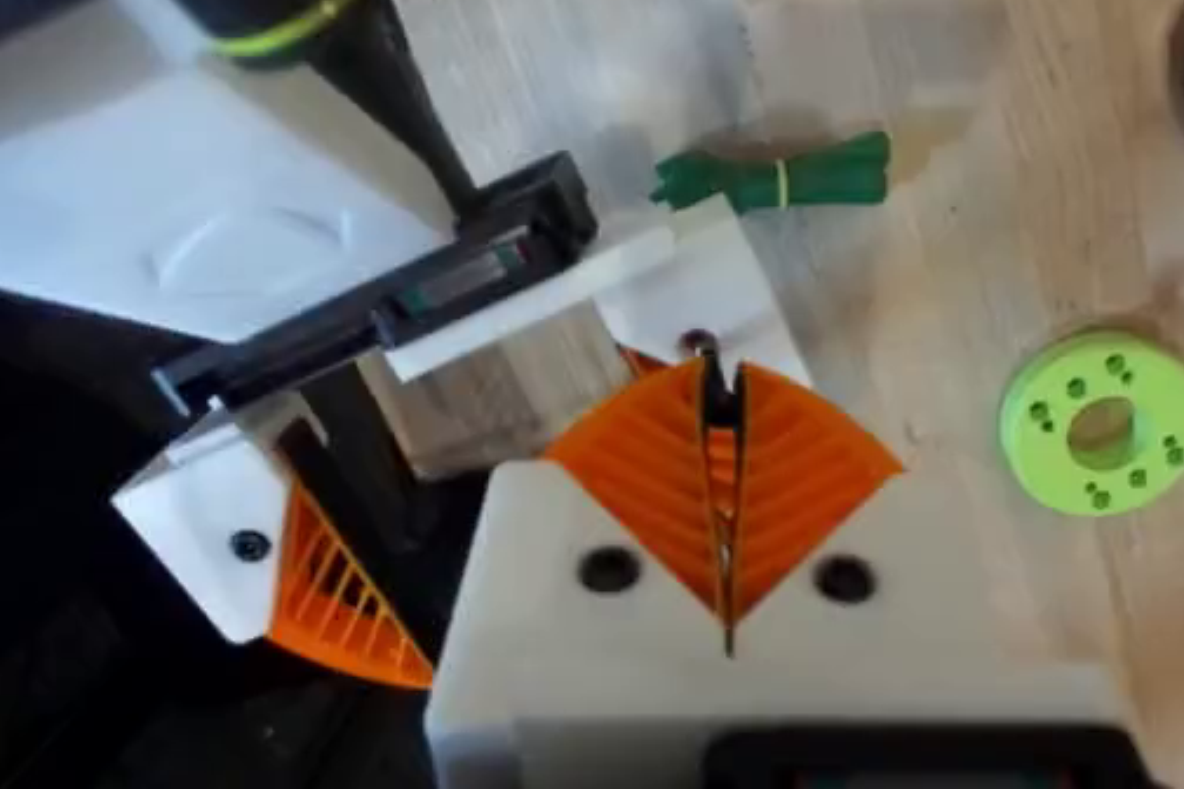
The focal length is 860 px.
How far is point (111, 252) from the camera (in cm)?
14.4
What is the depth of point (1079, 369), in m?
0.379
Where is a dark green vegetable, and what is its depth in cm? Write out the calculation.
Pixel: (771, 172)
Edge pixels: (660, 184), (889, 167)
Span in pixels = sqrt((889 - 660)^2 + (184 - 167)^2) = 230 px
Actual span ≈ 9.4 cm
Distance from the camera = focal length * actual span / span in pixels = 860 * 9.4 / 230 = 35.1 cm
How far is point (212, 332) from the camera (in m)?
0.183
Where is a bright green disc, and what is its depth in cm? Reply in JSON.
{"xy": [1100, 423], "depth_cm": 40.6}
